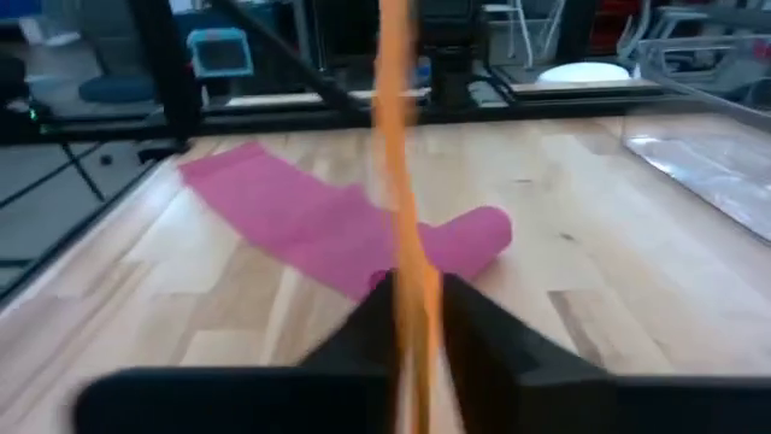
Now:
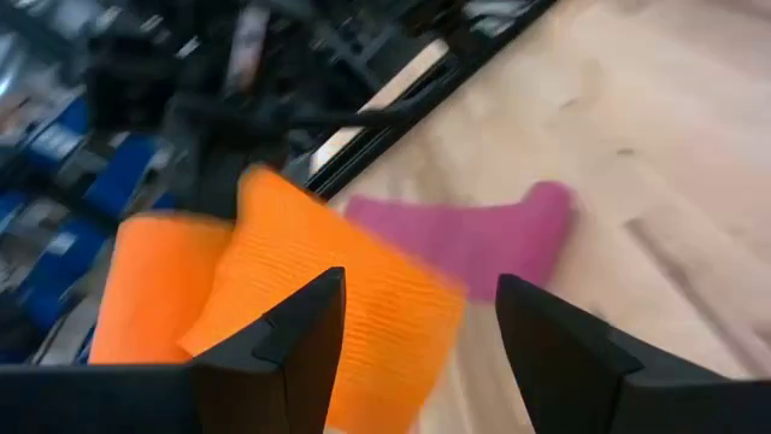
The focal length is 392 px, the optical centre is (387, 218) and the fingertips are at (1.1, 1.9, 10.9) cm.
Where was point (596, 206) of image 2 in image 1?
[525, 266]
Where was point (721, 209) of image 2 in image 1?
[648, 317]
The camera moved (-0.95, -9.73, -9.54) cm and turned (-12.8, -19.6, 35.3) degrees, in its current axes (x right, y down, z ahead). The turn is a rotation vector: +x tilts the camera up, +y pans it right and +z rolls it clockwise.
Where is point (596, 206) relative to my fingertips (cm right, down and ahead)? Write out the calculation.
In image 1: (525, 266)
Lens distortion: small
Corrected for the turn = (525, 266) rotated by (12.8, 19.6, -35.3) degrees = (675, 26)
Parallax in y = 26 - 206 = -180 px
Pixels from centre = 26 - 218 = -192 px
Depth = (focal length * move down - pixels from centre * move ahead) / parallax = (392 * (-9.73) - (-192) * (-9.54)) / (-180) = (-3814.16 - 1831.68) / (-180) = -5645.84 / (-180) = 31.4 cm
Right of the camera ≈ 17.0 cm
Down from the camera ≈ -1.0 cm
From the fingertips = (right, down, depth) - fingertips = (17.0, -1.0, 31.4) - (1.1, 1.9, 10.9) = (15.9, -2.9, 20.5) cm
Would the fingertips close on that exact spot? no
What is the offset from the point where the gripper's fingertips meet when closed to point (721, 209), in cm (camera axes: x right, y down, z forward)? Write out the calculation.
In image 1: (648, 317)
Lens distortion: small
Corrected for the turn = (648, 317) rotated by (12.8, 19.6, -35.3) degrees = (897, -38)
Parallax in y = -38 - 209 = -247 px
Pixels from centre = -38 - 218 = -256 px
Depth = (focal length * move down - pixels from centre * move ahead) / parallax = (392 * (-9.73) - (-256) * (-9.54)) / (-247) = (-3814.16 - 2442.24) / (-247) = -6256.4 / (-247) = 25.3 cm
Right of the camera ≈ 21.8 cm
Down from the camera ≈ -0.6 cm
From the fingertips = (right, down, depth) - fingertips = (21.8, -0.6, 25.3) - (1.1, 1.9, 10.9) = (20.7, -2.5, 14.4) cm
Would the fingertips close on that exact spot? no
